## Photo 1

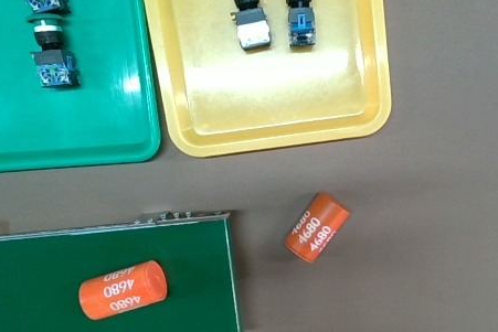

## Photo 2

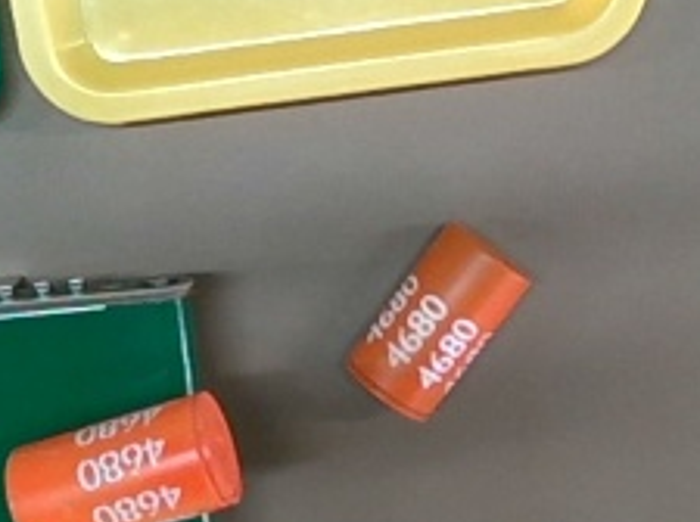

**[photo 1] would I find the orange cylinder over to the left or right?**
Left

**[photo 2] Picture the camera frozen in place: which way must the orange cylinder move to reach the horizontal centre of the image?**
Left

